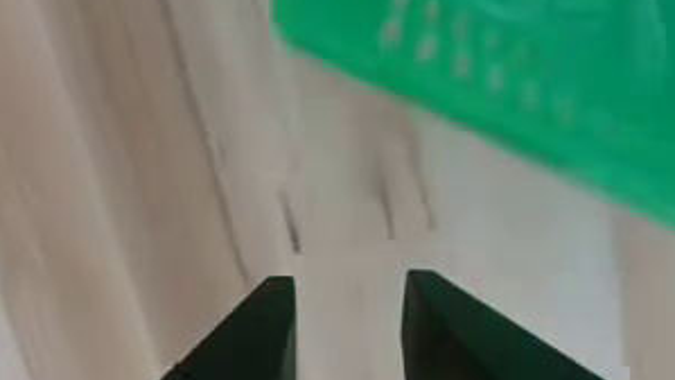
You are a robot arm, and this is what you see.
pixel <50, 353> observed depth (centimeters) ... 22.4
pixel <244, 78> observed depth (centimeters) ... 19.2
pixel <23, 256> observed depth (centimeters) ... 21.3
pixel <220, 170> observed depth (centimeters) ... 20.1
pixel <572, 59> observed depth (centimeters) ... 17.5
